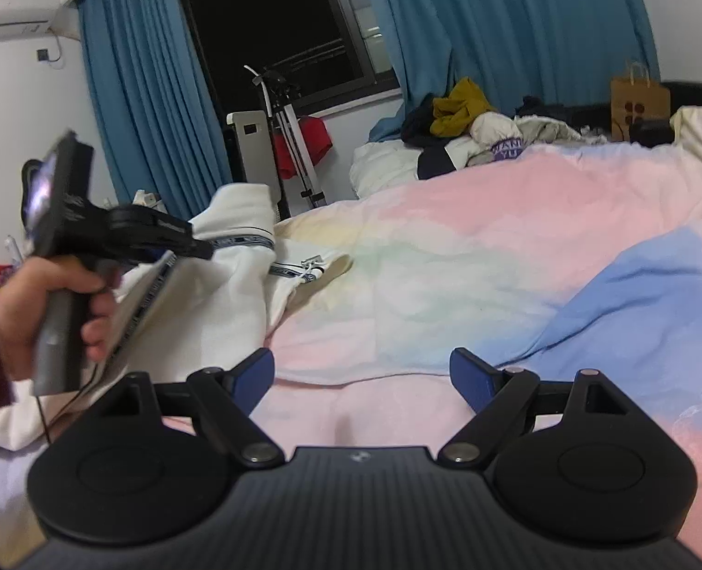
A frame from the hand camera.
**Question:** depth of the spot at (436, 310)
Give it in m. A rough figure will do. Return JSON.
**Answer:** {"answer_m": 0.30}

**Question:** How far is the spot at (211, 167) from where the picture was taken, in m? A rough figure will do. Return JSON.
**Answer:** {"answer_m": 1.74}

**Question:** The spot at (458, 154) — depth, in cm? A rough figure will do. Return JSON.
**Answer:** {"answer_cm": 99}

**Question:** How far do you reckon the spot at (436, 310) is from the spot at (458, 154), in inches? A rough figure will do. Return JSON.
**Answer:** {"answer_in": 34}

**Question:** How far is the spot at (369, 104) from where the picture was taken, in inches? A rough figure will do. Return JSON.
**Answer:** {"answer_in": 59}

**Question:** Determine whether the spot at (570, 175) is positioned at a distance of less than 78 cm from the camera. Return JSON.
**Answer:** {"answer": true}

